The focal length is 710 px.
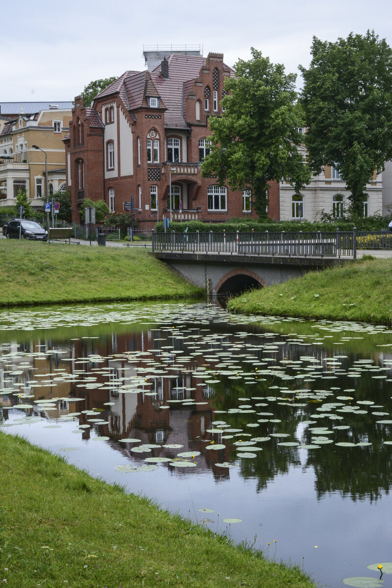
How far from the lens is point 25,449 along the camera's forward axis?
297 inches

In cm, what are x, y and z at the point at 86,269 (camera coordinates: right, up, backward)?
(-540, 120, -3519)

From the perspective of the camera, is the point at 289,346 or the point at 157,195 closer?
the point at 289,346

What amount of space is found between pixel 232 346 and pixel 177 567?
11412 mm

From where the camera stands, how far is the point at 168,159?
59.8 metres

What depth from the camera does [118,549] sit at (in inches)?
190

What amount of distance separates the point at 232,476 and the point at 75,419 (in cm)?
321

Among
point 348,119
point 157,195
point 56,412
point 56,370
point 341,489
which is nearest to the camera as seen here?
point 341,489

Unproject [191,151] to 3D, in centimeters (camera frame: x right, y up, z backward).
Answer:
(-39, 1203, -5984)

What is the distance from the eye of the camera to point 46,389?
11.5 m

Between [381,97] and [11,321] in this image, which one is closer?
[11,321]

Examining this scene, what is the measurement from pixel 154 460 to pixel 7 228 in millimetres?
46563

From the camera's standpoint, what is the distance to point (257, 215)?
203ft

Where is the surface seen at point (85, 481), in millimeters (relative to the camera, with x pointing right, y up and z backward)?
(-1004, -1711, -6484)

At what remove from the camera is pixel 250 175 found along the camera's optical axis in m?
48.8

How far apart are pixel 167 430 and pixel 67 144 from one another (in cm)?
6192

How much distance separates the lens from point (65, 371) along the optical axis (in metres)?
13.2

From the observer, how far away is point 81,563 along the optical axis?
4523 mm

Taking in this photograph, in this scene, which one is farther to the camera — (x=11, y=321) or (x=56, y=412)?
(x=11, y=321)

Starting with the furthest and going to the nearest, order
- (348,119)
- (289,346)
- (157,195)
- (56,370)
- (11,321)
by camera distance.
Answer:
(157,195), (348,119), (11,321), (289,346), (56,370)

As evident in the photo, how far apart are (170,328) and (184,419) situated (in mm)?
10453

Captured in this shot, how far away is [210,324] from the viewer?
20984mm

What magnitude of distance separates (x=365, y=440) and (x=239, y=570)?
12.4ft
